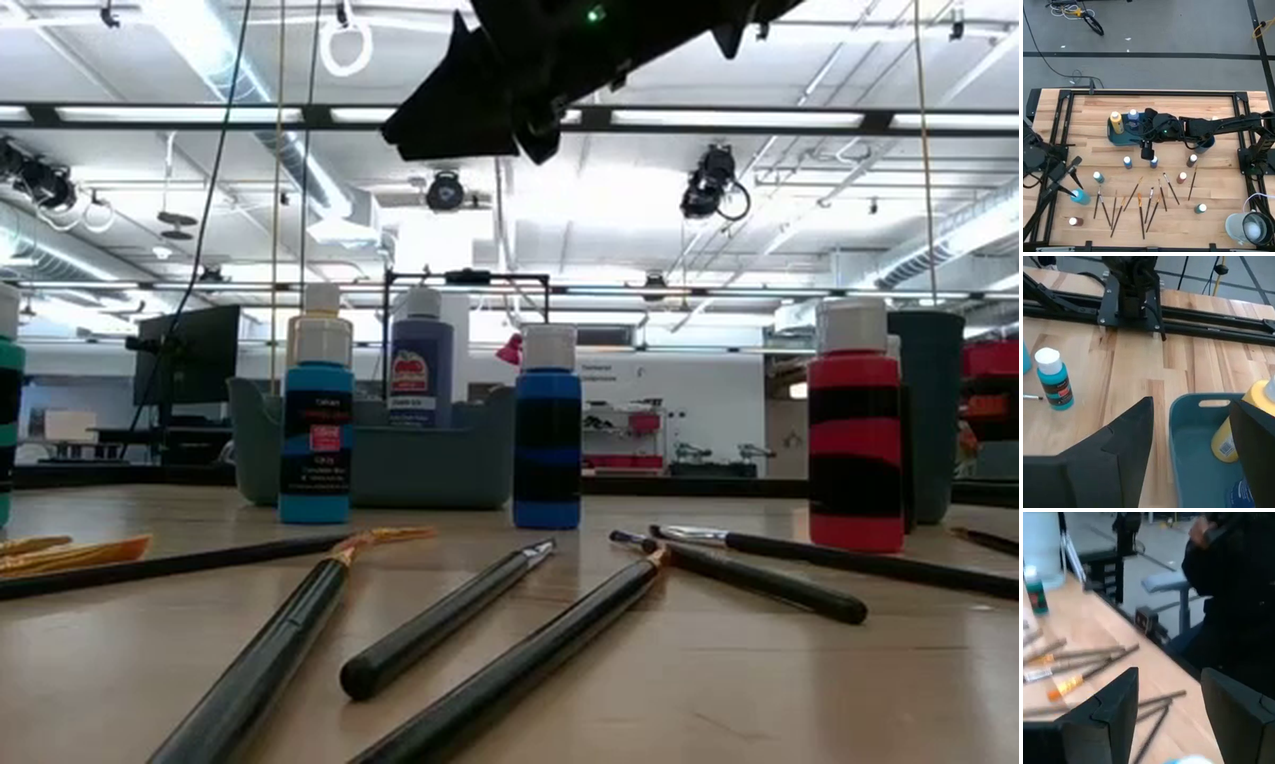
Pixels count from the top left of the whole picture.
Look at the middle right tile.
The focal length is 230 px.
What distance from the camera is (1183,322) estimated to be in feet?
1.69

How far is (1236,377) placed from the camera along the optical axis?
1.417 ft

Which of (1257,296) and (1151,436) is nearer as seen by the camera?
(1151,436)

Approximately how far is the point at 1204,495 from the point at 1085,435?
182 mm

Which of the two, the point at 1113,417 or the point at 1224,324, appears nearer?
the point at 1113,417

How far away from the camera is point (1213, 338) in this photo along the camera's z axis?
49.5cm

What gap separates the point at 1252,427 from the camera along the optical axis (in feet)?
0.25

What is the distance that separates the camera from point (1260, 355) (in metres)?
0.48

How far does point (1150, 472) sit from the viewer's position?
0.30 meters

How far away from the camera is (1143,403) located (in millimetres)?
98

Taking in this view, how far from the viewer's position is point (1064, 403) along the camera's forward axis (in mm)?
339

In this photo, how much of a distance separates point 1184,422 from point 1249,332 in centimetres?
29.9

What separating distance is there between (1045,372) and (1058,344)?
0.520 ft

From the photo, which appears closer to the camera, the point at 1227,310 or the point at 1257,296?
the point at 1227,310

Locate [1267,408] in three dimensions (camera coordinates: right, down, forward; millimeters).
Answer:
(121, 27, 217)

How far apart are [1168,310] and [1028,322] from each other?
28.1cm

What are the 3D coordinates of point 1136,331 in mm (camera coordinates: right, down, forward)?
(-24, -104, 480)
